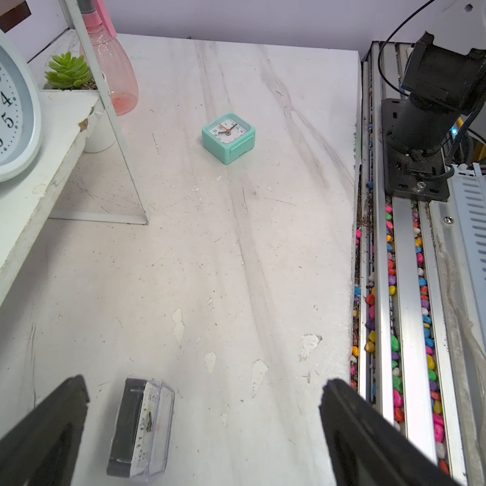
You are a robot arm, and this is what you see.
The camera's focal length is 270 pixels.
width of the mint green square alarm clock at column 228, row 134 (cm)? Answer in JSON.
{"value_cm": 7.0}
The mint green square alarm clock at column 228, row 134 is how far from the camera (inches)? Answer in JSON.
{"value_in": 16.1}
